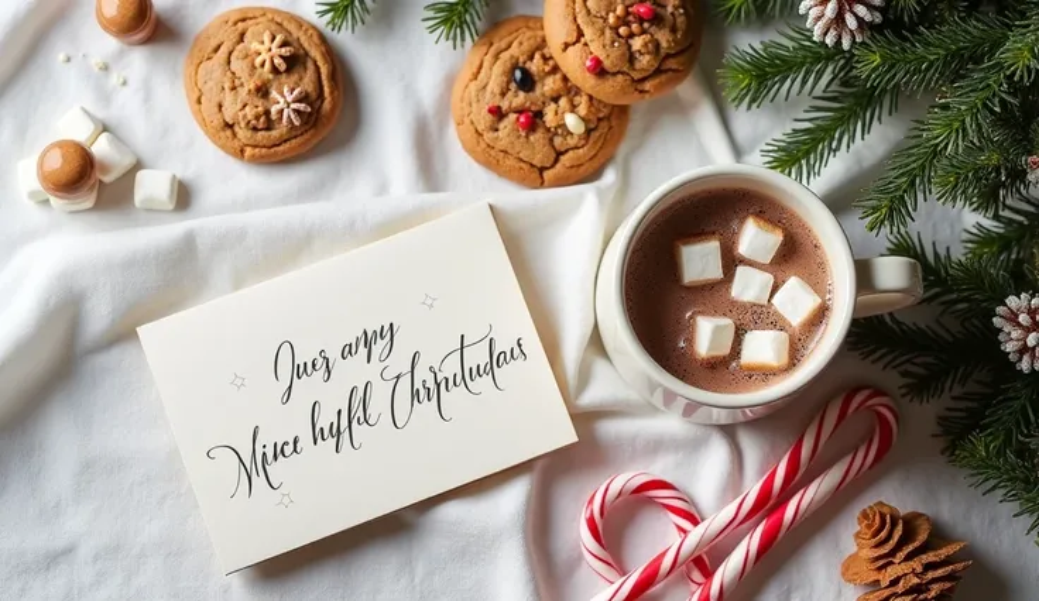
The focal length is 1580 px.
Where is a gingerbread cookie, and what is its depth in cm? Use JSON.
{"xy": [530, 110], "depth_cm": 71.3}
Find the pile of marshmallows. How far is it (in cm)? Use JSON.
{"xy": [89, 168], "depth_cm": 69.9}
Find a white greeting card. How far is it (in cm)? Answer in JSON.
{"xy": [355, 387], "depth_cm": 70.7}
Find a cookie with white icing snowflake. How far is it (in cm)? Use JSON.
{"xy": [263, 85], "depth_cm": 70.8}
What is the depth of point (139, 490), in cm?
70.8
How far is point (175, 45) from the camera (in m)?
0.72
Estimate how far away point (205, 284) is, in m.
0.71
